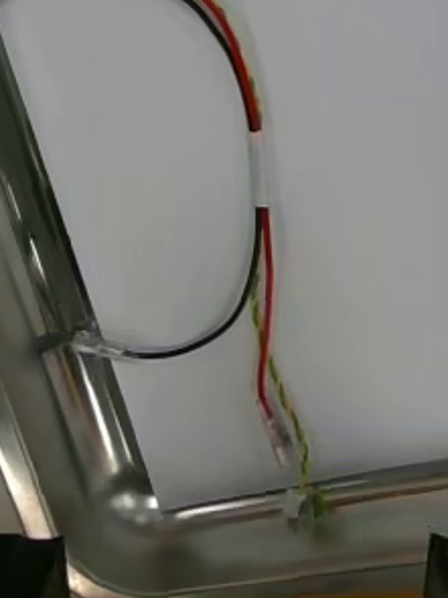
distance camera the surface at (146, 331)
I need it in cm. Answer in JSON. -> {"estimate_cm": 26.4}
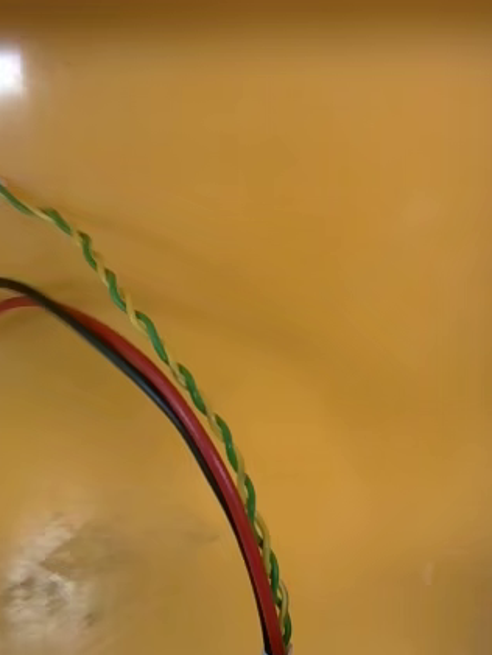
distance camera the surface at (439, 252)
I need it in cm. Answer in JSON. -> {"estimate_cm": 11.0}
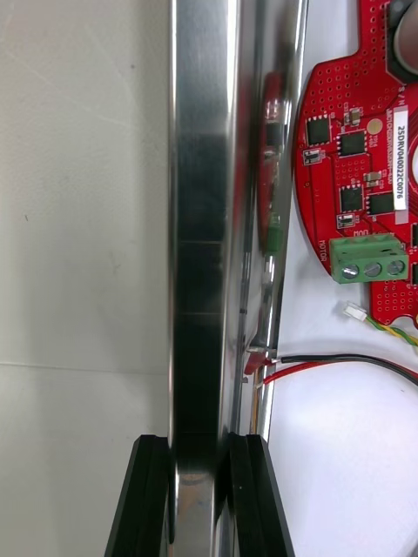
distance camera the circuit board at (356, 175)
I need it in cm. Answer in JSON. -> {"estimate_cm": 8.6}
